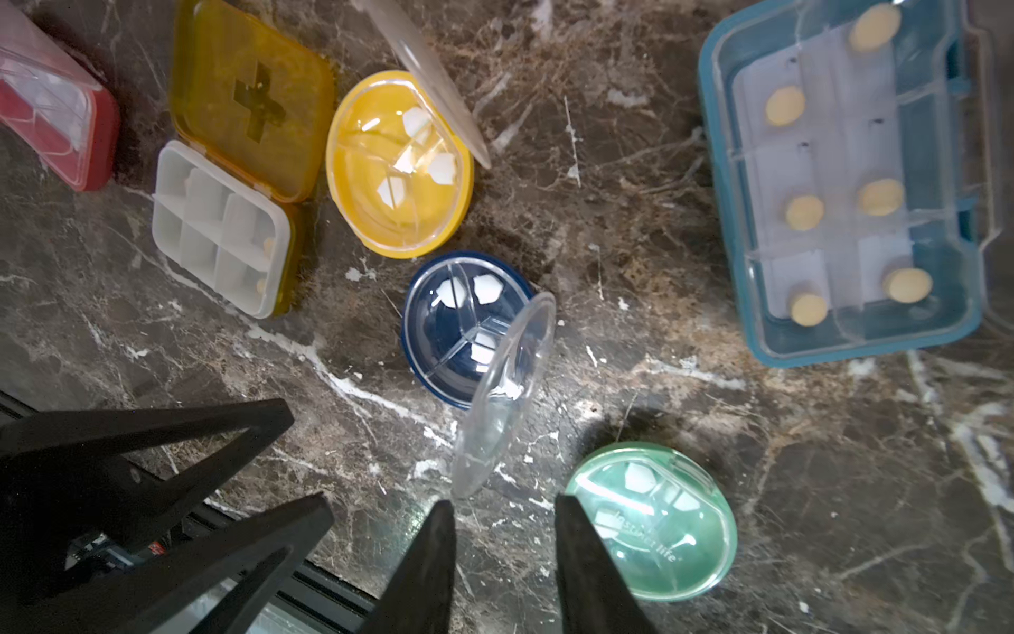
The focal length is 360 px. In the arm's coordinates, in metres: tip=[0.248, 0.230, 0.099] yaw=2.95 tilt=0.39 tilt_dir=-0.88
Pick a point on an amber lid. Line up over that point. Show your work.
Amber lid: at (254, 106)
Where the gripper would land: (561, 383)
Offset right in the image ≈ -0.173 m
Offset up in the image ≈ 0.131 m
Image right, in the arm's axes = (cos(yaw), sin(yaw)) = (cos(2.95), sin(2.95)) = (-0.982, 0.190)
Image up, in the arm's axes = (-sin(yaw), cos(yaw)) = (-0.190, -0.982)
Move = offset right * image right + offset up * image up = -0.173 * (-0.982, 0.190) + 0.131 * (-0.190, -0.982) = (0.145, -0.162) m
New position = tip + move = (0.248, 0.230) + (0.145, -0.162) = (0.393, 0.068) m
Distance to move = sqrt(0.145^2 + (-0.162)^2) = 0.217 m
Lined up already (within 0.02 m)? 0.217 >= 0.02, so no
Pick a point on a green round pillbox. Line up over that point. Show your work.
Green round pillbox: at (653, 521)
Where the gripper would land: (561, 383)
Offset right in the image ≈ 0.049 m
Offset up in the image ≈ -0.056 m
Image right, in the arm's axes = (cos(yaw), sin(yaw)) = (cos(2.95), sin(2.95)) = (-0.982, 0.190)
Image up, in the arm's axes = (-sin(yaw), cos(yaw)) = (-0.190, -0.982)
Move = offset right * image right + offset up * image up = 0.049 * (-0.982, 0.190) + (-0.056) * (-0.190, -0.982) = (-0.037, 0.064) m
New position = tip + move = (0.248, 0.230) + (-0.037, 0.064) = (0.211, 0.294) m
Distance to move = sqrt((-0.037)^2 + 0.064^2) = 0.074 m
Lined up already (within 0.02 m)? 0.074 >= 0.02, so no
